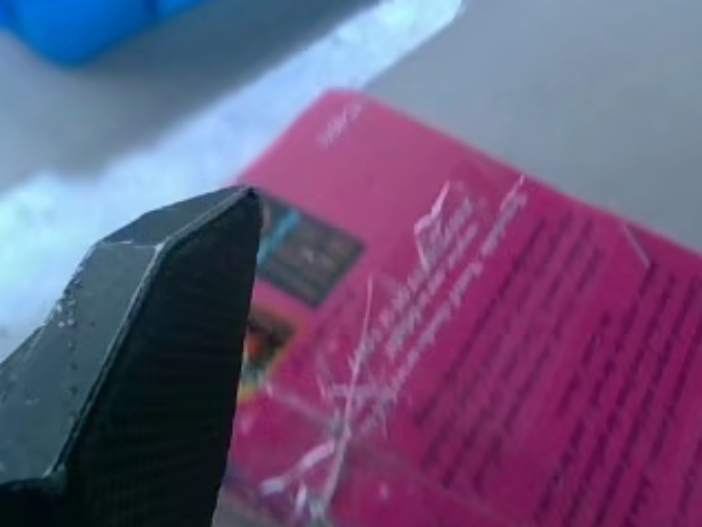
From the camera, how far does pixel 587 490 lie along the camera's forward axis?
24.6cm

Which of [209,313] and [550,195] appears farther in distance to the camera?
[550,195]

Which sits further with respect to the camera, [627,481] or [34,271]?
[34,271]

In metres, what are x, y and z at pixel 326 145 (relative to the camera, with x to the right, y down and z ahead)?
(-0.009, -0.045, 0.329)

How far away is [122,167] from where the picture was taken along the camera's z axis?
347 millimetres

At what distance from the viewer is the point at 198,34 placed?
0.403 metres

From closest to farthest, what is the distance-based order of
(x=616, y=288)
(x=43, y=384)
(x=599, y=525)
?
(x=43, y=384)
(x=599, y=525)
(x=616, y=288)

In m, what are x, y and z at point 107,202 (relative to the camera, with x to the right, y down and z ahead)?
(-0.090, -0.023, 0.336)

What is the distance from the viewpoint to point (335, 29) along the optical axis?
0.416m

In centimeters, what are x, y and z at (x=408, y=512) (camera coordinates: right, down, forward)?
(1.6, 6.6, 23.9)

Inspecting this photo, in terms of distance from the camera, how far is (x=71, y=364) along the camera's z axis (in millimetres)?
68

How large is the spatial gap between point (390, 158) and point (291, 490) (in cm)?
13.4

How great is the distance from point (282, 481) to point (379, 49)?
0.763 feet

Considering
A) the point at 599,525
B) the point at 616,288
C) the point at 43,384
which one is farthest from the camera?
the point at 616,288

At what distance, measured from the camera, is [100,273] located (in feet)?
0.252

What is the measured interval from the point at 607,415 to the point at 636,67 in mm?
226

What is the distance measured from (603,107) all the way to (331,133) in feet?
0.474

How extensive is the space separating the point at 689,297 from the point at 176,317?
25.4 centimetres

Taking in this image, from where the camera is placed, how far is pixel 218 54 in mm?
395

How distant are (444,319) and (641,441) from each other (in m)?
0.070

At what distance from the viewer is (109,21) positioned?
0.384 m

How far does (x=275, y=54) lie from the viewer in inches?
15.70

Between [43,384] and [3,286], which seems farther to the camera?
[3,286]
